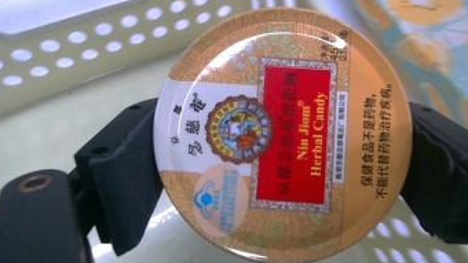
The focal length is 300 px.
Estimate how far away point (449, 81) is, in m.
0.164
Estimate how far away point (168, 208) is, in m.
0.180
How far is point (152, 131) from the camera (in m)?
0.082
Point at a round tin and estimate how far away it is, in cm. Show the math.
Pixel: (282, 124)
Edge pixels: (154, 136), (410, 136)
Size in the image = 410 - 154 = 256 px
Real size ≈ 6.7 cm
Depth = focal length × real size / size in the image = 300 × 6.7 / 256 = 7.9 cm
